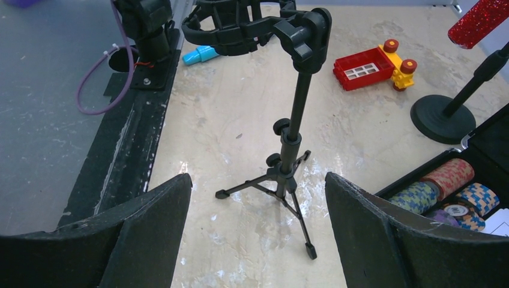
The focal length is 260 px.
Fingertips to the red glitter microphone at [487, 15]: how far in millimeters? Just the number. 379
